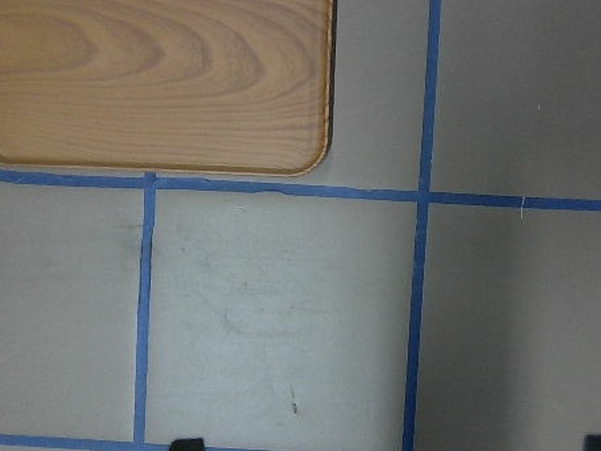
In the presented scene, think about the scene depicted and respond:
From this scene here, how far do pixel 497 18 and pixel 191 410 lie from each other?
0.44 meters

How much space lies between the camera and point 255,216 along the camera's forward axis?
54.7cm

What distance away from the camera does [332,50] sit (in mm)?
535

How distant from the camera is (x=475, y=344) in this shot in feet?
1.76

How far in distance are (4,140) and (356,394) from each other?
1.253 feet

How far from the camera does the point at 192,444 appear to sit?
0.15m

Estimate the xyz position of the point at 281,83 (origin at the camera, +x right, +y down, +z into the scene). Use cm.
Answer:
(-1.6, -12.3, 53.8)

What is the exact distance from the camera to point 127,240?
1.826ft

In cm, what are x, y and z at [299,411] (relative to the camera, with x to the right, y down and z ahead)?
(-0.1, 16.6, 55.1)

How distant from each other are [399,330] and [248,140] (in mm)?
213

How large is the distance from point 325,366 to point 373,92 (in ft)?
0.80

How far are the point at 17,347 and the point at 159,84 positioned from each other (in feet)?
0.87

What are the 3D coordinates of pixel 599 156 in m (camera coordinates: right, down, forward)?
(0.260, -0.060, 0.521)

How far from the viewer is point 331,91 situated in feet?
1.76

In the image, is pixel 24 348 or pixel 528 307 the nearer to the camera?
pixel 528 307

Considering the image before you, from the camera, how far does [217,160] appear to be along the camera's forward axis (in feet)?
1.79

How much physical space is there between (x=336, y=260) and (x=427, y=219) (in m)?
0.09

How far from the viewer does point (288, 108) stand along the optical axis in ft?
1.77

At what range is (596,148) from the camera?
1.708ft
